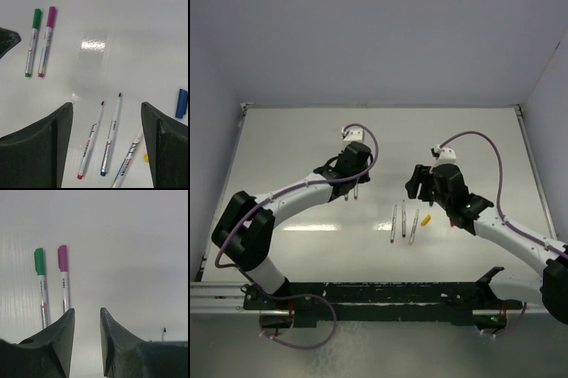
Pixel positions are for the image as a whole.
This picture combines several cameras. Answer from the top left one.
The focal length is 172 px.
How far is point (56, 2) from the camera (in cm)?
34.4
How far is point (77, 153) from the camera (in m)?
0.29
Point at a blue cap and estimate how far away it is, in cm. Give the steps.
Pixel: (182, 103)
Opposite edges: (180, 118), (184, 90)
Size in the image = sqrt((184 - 180)^2 + (118 - 90)^2) = 28 px
True size ≈ 4.1 cm
Distance from the camera = focal length * true size / size in the image = 172 * 4.1 / 28 = 25.2 cm
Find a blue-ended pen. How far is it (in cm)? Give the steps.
Pixel: (111, 133)
Opposite edges: (103, 175), (121, 94)
Size in the image = sqrt((121 - 103)^2 + (175 - 94)^2) = 83 px
True size ≈ 13.3 cm
Distance from the camera = focal length * true size / size in the image = 172 * 13.3 / 83 = 27.6 cm
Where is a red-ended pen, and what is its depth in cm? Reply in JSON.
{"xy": [90, 140], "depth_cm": 28.5}
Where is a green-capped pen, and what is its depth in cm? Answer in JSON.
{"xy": [32, 42], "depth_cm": 34.3}
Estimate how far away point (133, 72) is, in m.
0.28
